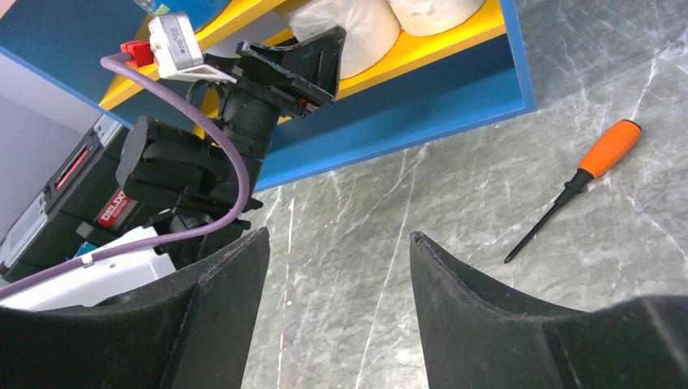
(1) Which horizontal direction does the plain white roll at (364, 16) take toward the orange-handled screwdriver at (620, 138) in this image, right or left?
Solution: right
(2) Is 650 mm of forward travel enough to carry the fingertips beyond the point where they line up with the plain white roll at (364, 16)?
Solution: yes
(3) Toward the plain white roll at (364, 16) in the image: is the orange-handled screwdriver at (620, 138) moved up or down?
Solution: up
